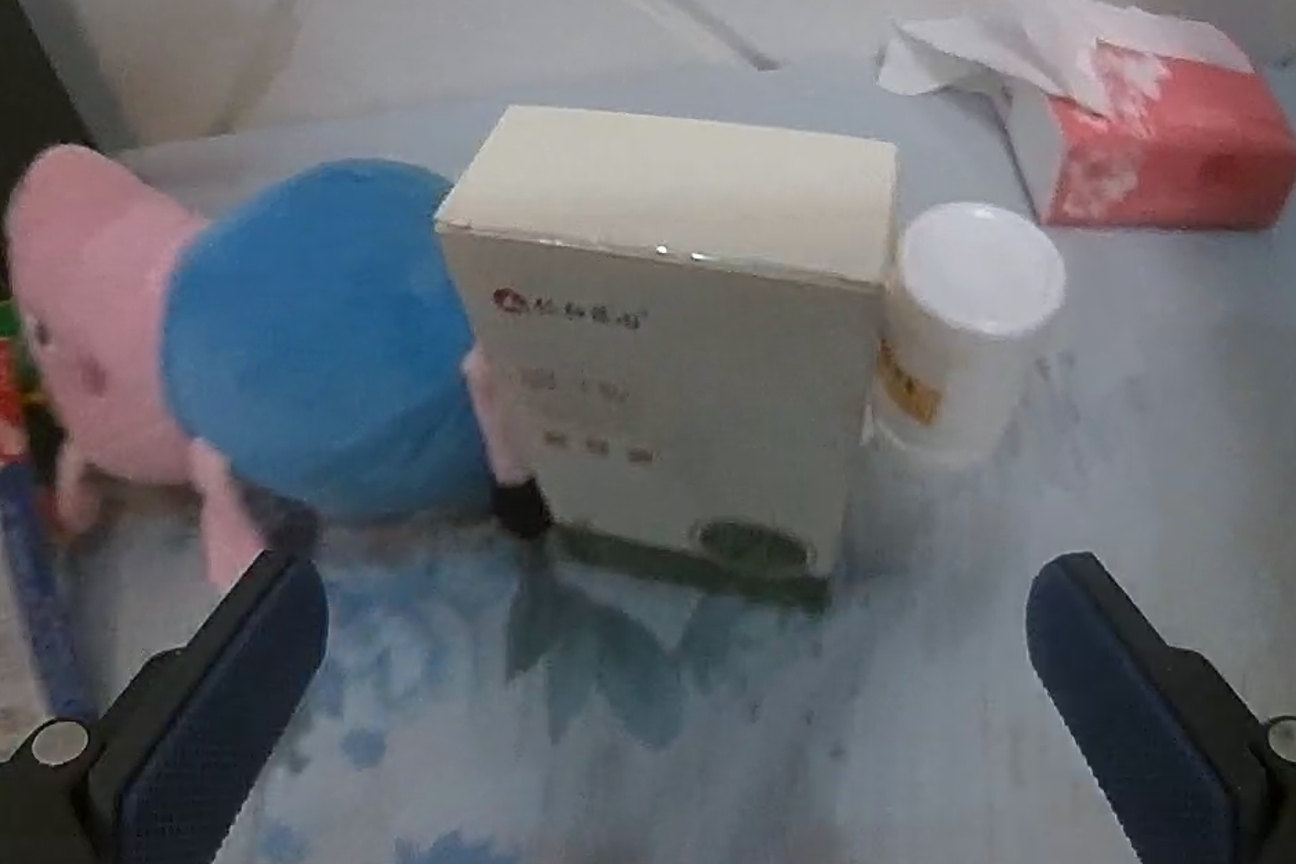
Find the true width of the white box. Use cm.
7.5
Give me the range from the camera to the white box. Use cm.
14.5
